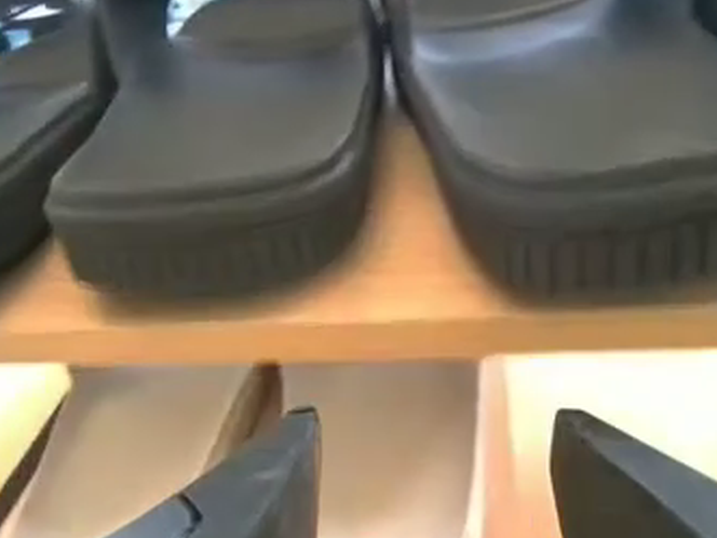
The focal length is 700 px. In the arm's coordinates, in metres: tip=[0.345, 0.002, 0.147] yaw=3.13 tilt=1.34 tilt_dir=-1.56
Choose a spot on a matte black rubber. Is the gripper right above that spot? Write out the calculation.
Matte black rubber: pixel (584, 227)
Spot straight below the gripper: below the image
Error right in the image ≈ 0.035 m
Error up in the image ≈ 0.040 m
Image right, in the arm's axes = (cos(yaw), sin(yaw)) = (cos(3.13), sin(3.13)) = (-1.000, 0.012)
Image up, in the arm's axes = (-sin(yaw), cos(yaw)) = (-0.012, -1.000)
Move = error right × image right + error up × image up = 0.035 × (-1.000, 0.012) + 0.040 × (-0.012, -1.000) = (-0.035, -0.040) m
New position = tip + move = (0.345, 0.002) + (-0.035, -0.040) = (0.310, -0.038) m
Distance to move = √((-0.035)² + (-0.040)²) = 0.053 m
Lined up (within 0.02 m)? 0.053 ≥ 0.02, so no
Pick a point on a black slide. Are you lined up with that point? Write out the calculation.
Black slide: pixel (210, 193)
Spot straight below the gripper: below the image
Error right in the image ≈ -0.043 m
Error up in the image ≈ 0.068 m
Image right, in the arm's axes = (cos(yaw), sin(yaw)) = (cos(3.13), sin(3.13)) = (-1.000, 0.012)
Image up, in the arm's axes = (-sin(yaw), cos(yaw)) = (-0.012, -1.000)
Move = error right × image right + error up × image up = -0.043 × (-1.000, 0.012) + 0.068 × (-0.012, -1.000) = (0.042, -0.069) m
New position = tip + move = (0.345, 0.002) + (0.042, -0.069) = (0.387, -0.067) m
Distance to move = √(0.042² + (-0.069)²) = 0.081 m
Lined up (within 0.02 m)? 0.081 ≥ 0.02, so no
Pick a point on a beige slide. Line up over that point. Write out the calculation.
Beige slide: pixel (402, 495)
Spot straight below the gripper: below the image
Error right in the image ≈ -0.009 m
Error up in the image ≈ 0.101 m
Image right, in the arm's axes = (cos(yaw), sin(yaw)) = (cos(3.13), sin(3.13)) = (-1.000, 0.012)
Image up, in the arm's axes = (-sin(yaw), cos(yaw)) = (-0.012, -1.000)
Move = error right × image right + error up × image up = -0.009 × (-1.000, 0.012) + 0.101 × (-0.012, -1.000) = (0.008, -0.101) m
New position = tip + move = (0.345, 0.002) + (0.008, -0.101) = (0.353, -0.099) m
Distance to move = √(0.008² + (-0.101)²) = 0.101 m
Already lined up (within 0.02 m)? 0.101 ≥ 0.02, so no
